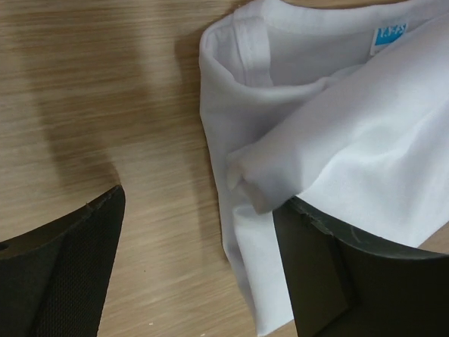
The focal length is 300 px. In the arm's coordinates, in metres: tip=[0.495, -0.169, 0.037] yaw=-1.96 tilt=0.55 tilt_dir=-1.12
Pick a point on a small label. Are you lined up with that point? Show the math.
Small label: pixel (385, 35)
Where the gripper would land: (186, 172)
Gap right in the image ≈ 0.121 m
Gap up in the image ≈ 0.069 m
Image right, in the arm's axes = (cos(yaw), sin(yaw)) = (cos(-1.96), sin(-1.96)) = (-0.379, -0.925)
Image up, in the arm's axes = (-sin(yaw), cos(yaw)) = (0.925, -0.379)
Move = gap right × image right + gap up × image up = 0.121 × (-0.379, -0.925) + 0.069 × (0.925, -0.379) = (0.018, -0.138) m
New position = tip + move = (0.495, -0.169) + (0.018, -0.138) = (0.513, -0.307) m
Distance to move = √(0.018² + (-0.138)²) = 0.139 m
Lined up (within 0.02 m)? 0.139 ≥ 0.02, so no
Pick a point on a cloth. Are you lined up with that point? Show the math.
Cloth: pixel (325, 102)
Where the gripper would land: (186, 172)
Gap right in the image ≈ 0.052 m
Gap up in the image ≈ 0.046 m
Image right, in the arm's axes = (cos(yaw), sin(yaw)) = (cos(-1.96), sin(-1.96)) = (-0.379, -0.925)
Image up, in the arm's axes = (-sin(yaw), cos(yaw)) = (0.925, -0.379)
Move = gap right × image right + gap up × image up = 0.052 × (-0.379, -0.925) + 0.046 × (0.925, -0.379) = (0.023, -0.066) m
New position = tip + move = (0.495, -0.169) + (0.023, -0.066) = (0.518, -0.235) m
Distance to move = √(0.023² + (-0.066)²) = 0.070 m
Lined up (within 0.02 m)? 0.070 ≥ 0.02, so no
